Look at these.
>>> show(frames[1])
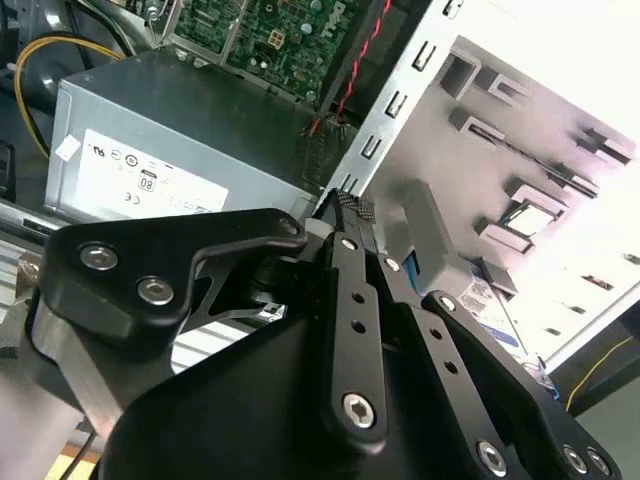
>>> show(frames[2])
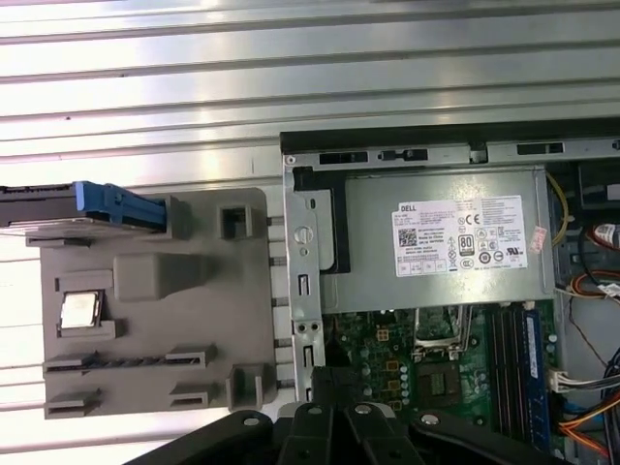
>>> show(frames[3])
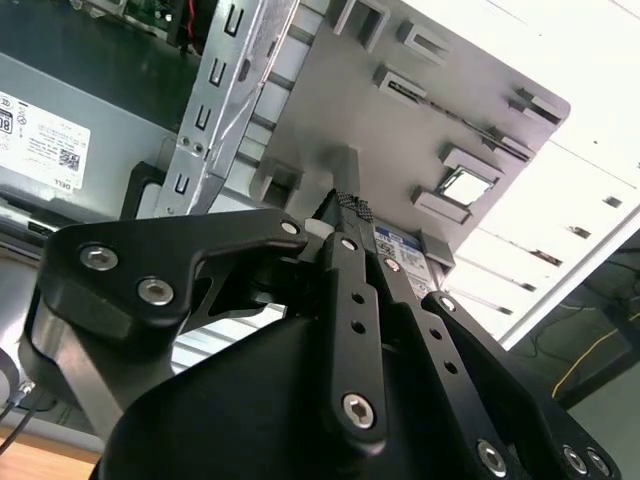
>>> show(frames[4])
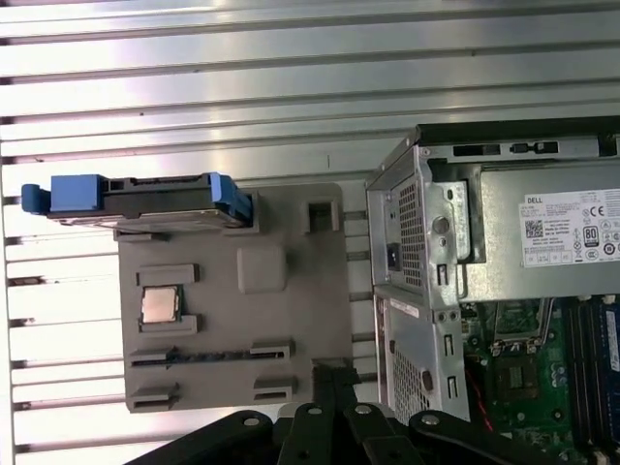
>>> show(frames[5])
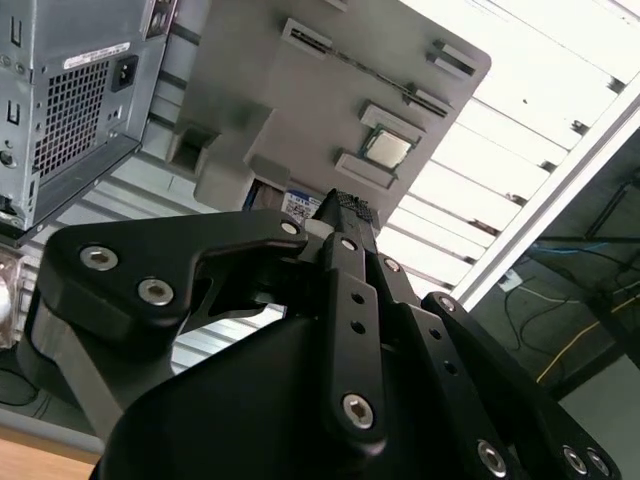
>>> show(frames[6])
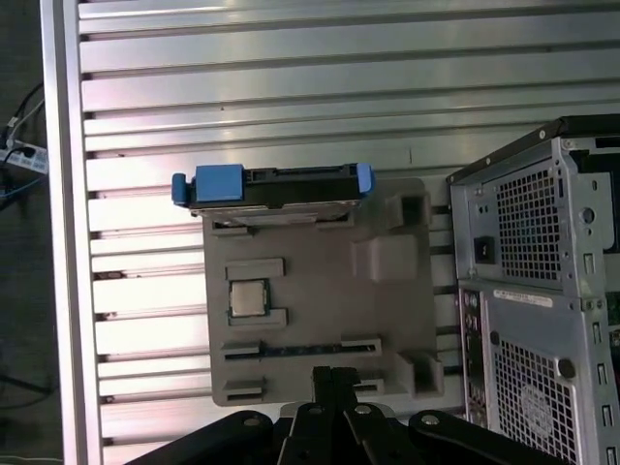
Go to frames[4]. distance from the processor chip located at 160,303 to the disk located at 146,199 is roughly 16.4 cm
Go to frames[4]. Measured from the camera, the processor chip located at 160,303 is 35.7 cm away.
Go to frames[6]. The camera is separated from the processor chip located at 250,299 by 35.9 cm.
